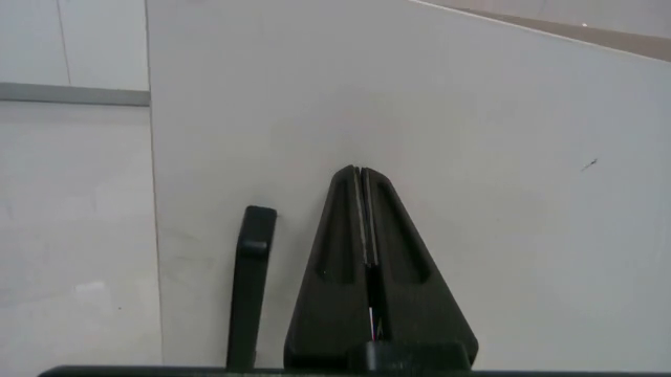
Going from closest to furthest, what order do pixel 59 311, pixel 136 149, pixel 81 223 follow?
pixel 59 311, pixel 81 223, pixel 136 149

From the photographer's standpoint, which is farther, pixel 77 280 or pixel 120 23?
pixel 120 23

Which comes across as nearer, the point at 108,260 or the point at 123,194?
the point at 108,260

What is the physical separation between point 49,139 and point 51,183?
34.8 centimetres

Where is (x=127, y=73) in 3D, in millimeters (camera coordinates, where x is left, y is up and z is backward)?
(1062, 588, -1712)

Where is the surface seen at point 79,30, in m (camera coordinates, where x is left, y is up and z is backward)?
(1.192, 0.736, -1.555)

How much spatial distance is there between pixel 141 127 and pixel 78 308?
1165 mm

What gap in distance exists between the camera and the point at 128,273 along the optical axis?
0.935 m

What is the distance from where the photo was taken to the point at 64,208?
1109 millimetres

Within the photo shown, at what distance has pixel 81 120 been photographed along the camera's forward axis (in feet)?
5.276

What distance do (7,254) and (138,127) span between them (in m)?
0.975

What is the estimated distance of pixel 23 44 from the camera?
149.1 cm

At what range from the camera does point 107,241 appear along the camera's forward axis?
3.371 feet

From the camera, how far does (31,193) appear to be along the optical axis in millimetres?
1146

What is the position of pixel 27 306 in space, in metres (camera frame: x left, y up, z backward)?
(0.722, -0.273, -0.787)

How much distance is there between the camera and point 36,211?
1.073 metres

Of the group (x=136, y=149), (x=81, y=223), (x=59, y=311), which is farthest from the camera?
(x=136, y=149)

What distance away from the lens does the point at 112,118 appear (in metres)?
1.716

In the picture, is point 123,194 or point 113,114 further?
point 113,114

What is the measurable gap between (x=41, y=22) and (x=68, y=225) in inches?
42.42

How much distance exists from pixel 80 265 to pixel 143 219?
25.3cm

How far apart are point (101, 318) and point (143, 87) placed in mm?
1358

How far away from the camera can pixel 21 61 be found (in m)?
1.503
